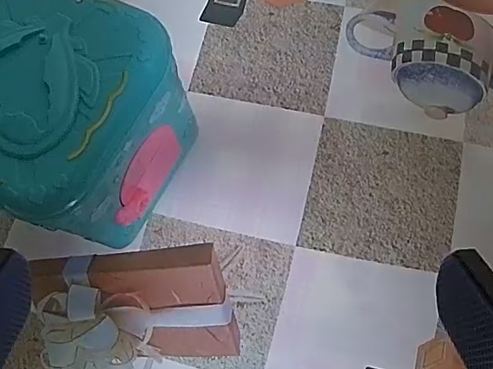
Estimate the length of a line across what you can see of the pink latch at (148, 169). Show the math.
Actual span ≈ 4.3 cm
Edges: (116, 223), (173, 129)
Span in the image = √((173 − 116)² + (223 − 129)²) = 110 px
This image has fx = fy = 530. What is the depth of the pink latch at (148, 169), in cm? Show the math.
Depth = focal length × actual span ÷ span in the image = 530 × 4.3 ÷ 110 = 20.7 cm
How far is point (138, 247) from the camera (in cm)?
22.9
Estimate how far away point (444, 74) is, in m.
0.242
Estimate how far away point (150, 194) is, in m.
0.218
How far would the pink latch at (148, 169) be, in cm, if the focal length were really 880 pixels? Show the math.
Depth = focal length × actual span ÷ span in the image = 880 × 4.3 ÷ 110 = 34.4 cm
